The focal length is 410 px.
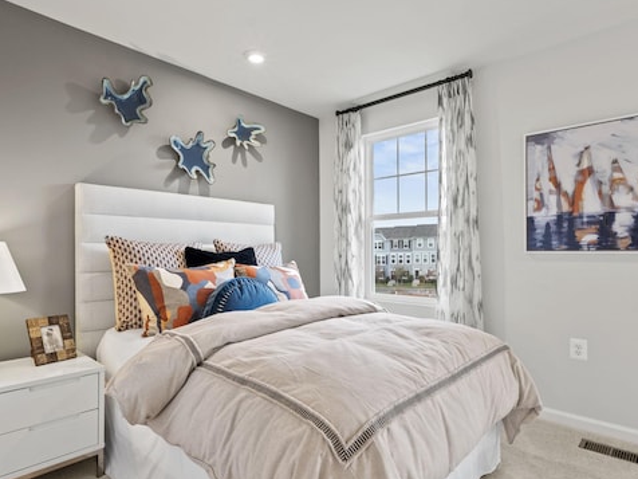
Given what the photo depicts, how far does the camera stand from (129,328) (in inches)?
92.8

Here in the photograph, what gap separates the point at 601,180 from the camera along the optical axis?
8.42ft

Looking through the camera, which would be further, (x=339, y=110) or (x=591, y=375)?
(x=339, y=110)

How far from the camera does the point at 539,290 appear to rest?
9.24 feet

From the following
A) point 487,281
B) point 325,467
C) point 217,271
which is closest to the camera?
point 325,467

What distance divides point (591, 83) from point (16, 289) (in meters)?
3.41

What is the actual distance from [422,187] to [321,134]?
123cm

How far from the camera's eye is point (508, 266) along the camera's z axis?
2953 millimetres

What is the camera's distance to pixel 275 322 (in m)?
1.82

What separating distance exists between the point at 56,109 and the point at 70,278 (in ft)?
3.23

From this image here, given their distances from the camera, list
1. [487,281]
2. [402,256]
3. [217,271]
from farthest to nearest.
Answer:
1. [402,256]
2. [487,281]
3. [217,271]

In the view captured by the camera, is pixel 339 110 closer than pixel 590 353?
No

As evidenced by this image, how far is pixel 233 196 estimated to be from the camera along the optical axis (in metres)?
3.39

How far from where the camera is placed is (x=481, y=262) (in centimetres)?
306

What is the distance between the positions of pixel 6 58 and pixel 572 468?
3.70 metres

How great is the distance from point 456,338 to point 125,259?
72.5 inches

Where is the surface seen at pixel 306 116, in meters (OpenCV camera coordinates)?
(-0.12, -1.19, 4.08)

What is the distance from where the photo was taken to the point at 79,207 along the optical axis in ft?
7.99

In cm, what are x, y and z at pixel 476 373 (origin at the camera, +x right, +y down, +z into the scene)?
(65, 56, 169)

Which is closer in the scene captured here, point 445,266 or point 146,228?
point 146,228

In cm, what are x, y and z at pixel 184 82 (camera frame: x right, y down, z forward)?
(-99, -114, 309)

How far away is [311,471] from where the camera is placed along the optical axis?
1034 millimetres

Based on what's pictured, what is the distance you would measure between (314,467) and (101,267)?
1973 millimetres
